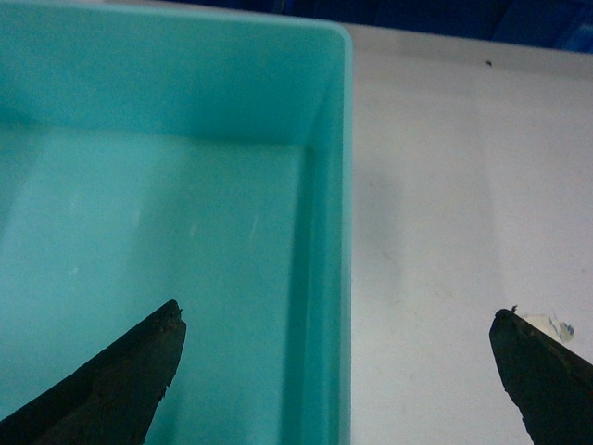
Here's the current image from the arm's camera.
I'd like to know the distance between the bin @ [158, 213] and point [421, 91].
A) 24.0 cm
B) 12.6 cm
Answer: A
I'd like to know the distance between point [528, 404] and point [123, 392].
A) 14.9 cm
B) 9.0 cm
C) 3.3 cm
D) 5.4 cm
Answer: B
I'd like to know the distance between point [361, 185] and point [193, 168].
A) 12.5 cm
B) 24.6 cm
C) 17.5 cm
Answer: A
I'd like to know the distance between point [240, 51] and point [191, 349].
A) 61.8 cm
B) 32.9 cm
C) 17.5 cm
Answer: C
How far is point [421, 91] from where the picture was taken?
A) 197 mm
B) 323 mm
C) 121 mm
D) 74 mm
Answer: B
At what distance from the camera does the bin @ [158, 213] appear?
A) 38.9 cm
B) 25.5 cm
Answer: B
